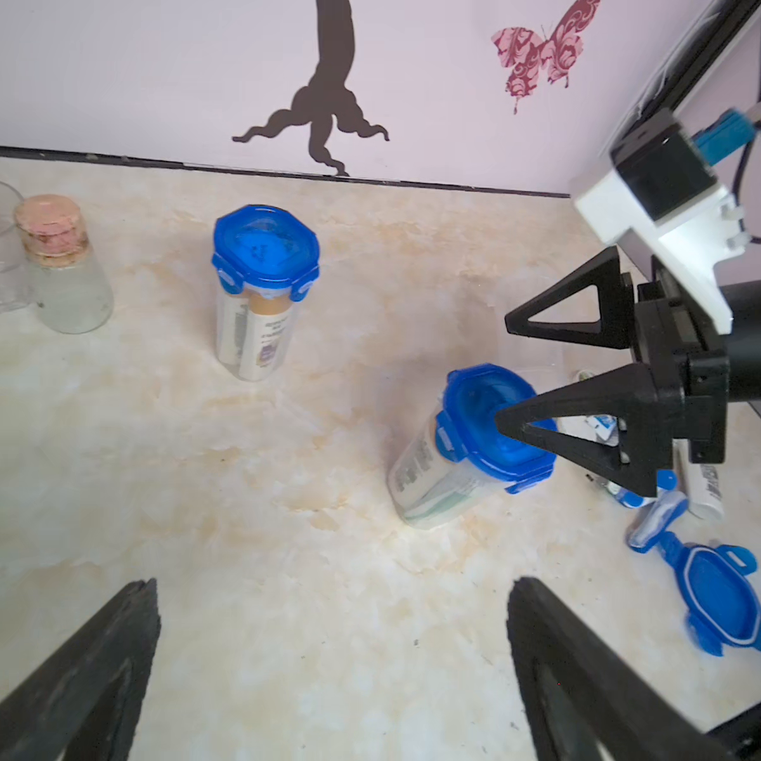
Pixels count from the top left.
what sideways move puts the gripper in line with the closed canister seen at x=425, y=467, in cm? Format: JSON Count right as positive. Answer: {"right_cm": 7.8}
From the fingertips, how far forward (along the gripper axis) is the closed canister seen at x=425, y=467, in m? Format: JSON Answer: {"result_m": 0.204}
